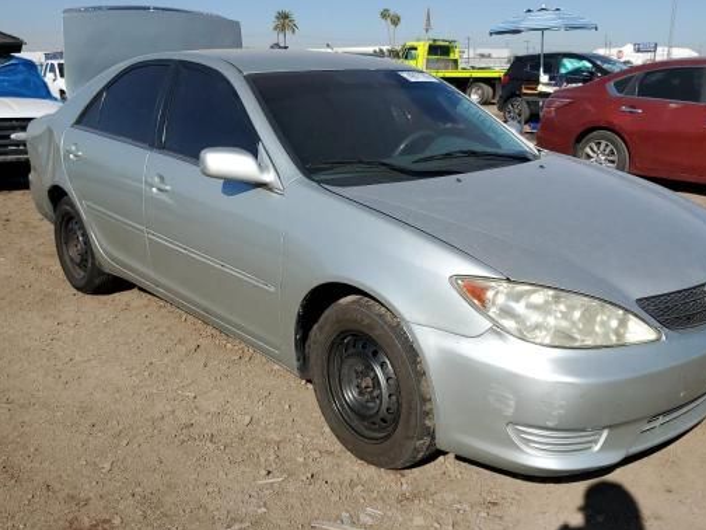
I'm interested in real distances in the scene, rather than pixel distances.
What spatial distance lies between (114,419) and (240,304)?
76 centimetres

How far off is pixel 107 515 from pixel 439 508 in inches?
46.3

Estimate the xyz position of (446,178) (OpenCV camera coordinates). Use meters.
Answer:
(0.40, -0.37, 3.10)

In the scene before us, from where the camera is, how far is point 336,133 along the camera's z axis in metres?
3.23

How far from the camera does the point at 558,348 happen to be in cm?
224

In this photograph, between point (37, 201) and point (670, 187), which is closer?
point (37, 201)

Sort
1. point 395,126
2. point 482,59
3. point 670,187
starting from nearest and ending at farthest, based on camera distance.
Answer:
point 395,126 < point 670,187 < point 482,59

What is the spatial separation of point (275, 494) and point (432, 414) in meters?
0.68

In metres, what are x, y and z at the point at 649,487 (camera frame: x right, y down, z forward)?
(1.10, 0.82, 2.63)

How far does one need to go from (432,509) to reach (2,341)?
2769 millimetres

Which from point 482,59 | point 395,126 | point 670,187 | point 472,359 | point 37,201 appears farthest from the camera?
point 482,59

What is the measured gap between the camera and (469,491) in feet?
8.73

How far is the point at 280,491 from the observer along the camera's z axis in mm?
2687

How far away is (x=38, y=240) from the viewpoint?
627 centimetres

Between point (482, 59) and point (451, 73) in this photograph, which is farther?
point (482, 59)

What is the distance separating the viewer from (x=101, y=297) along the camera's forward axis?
15.6 feet

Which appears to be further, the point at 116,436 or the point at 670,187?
the point at 670,187

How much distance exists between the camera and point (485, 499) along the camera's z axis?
261 centimetres

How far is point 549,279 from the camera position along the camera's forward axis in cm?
233

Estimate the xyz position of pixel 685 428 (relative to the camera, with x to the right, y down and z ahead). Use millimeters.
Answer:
(1191, 584, 2531)

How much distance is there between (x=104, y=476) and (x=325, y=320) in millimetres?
1041

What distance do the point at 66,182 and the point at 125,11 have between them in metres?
3.16

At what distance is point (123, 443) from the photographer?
3.03 meters
